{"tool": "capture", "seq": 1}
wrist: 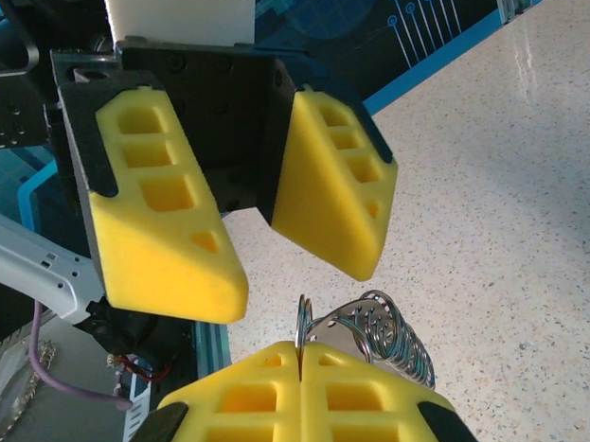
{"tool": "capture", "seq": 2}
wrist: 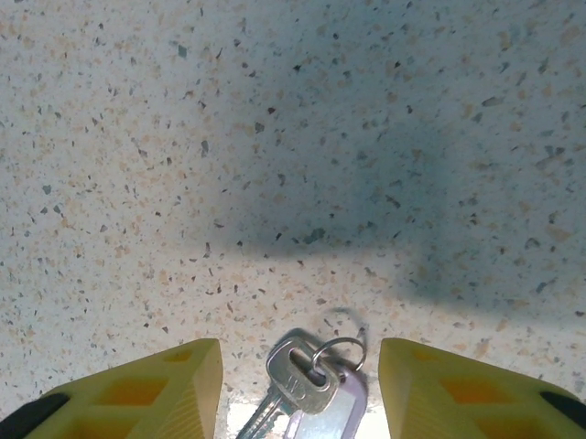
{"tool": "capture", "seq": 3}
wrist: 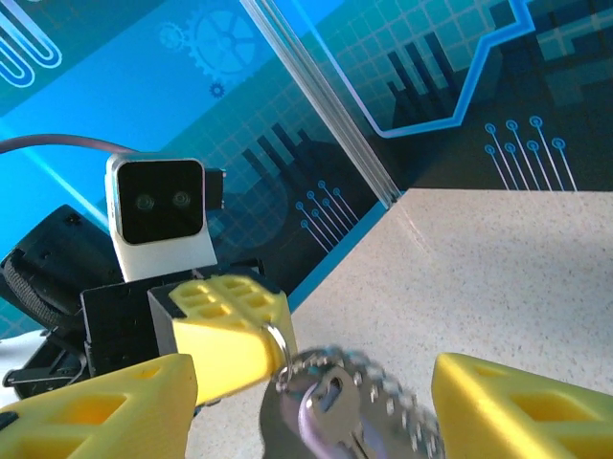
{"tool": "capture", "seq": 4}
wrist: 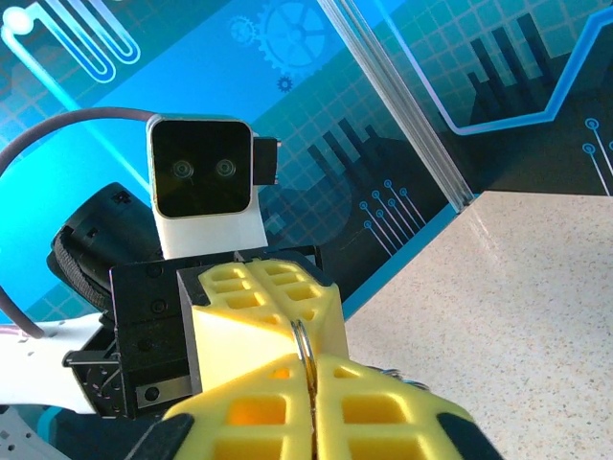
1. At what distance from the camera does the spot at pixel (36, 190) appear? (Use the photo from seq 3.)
approximately 24.9 inches
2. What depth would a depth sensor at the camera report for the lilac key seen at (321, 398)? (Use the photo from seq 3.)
approximately 4.6 inches
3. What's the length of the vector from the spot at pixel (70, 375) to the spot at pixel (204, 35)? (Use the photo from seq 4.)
approximately 24.5 inches
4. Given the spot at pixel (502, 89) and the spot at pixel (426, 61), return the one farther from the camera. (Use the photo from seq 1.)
the spot at pixel (426, 61)
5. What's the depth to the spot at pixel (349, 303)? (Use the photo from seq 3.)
approximately 26.8 inches
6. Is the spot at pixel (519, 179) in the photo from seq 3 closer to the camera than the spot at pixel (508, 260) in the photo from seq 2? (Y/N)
N
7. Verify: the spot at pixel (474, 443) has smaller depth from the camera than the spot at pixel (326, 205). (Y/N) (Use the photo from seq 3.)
Y
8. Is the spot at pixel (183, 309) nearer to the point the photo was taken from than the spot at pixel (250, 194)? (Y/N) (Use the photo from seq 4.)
Y
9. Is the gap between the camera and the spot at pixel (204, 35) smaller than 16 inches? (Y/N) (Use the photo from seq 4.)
N
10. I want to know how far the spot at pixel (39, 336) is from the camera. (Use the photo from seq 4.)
approximately 11.5 inches
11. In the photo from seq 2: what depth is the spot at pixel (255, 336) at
approximately 4.9 inches
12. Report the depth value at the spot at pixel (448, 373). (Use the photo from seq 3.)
approximately 3.3 inches
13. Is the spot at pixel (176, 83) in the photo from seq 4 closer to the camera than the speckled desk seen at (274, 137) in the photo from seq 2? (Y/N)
N
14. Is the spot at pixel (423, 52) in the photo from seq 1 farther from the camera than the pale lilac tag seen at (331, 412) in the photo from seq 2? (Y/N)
Y
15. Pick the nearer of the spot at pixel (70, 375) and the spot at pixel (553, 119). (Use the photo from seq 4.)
the spot at pixel (70, 375)
